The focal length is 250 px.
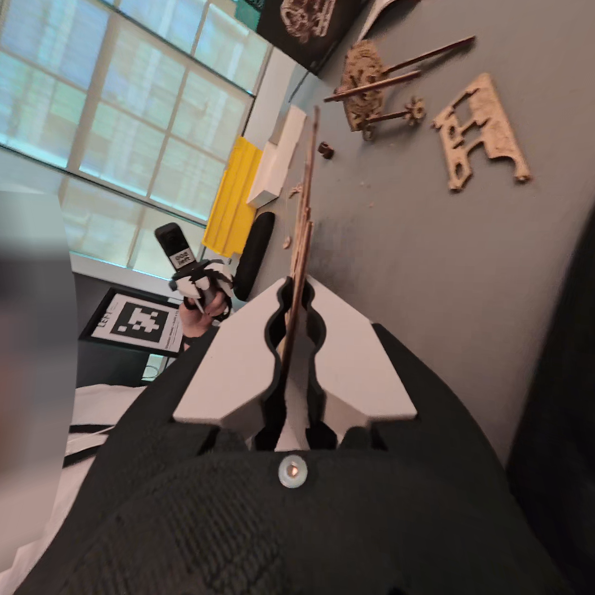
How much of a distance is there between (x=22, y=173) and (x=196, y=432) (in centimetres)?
358.3

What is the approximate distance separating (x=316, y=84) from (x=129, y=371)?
5.644 feet

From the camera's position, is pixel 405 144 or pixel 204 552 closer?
pixel 204 552

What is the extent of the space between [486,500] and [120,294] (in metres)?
1.14

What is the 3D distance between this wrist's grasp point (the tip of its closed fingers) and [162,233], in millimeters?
380

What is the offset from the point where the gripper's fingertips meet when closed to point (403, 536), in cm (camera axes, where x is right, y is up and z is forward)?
(1.9, -5.3, -11.1)

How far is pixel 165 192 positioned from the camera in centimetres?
273.9

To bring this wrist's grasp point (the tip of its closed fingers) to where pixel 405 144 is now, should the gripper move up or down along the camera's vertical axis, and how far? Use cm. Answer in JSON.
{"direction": "up", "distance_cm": 10.2}

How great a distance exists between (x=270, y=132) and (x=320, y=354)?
3.44m

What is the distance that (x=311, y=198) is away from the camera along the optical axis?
0.33 m

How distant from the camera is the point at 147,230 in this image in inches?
108.08

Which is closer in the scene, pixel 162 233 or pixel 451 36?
pixel 451 36

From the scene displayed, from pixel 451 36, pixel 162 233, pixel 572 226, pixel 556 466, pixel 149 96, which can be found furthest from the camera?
pixel 149 96

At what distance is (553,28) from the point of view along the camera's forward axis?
11.5cm

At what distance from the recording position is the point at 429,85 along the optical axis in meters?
0.18

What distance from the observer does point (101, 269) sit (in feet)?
8.61

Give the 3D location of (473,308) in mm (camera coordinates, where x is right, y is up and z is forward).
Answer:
(78, -5, 111)

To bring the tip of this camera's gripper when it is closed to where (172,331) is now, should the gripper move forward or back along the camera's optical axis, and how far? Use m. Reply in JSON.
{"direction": "forward", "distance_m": 0.800}

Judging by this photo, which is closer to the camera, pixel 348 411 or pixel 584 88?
pixel 348 411

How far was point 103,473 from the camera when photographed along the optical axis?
53mm

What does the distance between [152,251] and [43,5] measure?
85.79 inches

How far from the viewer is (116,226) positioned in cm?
264.5

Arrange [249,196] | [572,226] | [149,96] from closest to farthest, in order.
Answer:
[572,226], [249,196], [149,96]

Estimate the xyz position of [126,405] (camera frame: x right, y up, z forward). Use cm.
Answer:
(-25.6, -16.2, 37.3)

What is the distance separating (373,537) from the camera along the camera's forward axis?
0.04 metres

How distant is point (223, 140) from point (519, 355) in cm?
340.2

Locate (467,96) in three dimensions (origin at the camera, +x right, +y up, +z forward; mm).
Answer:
(101, 119, 148)
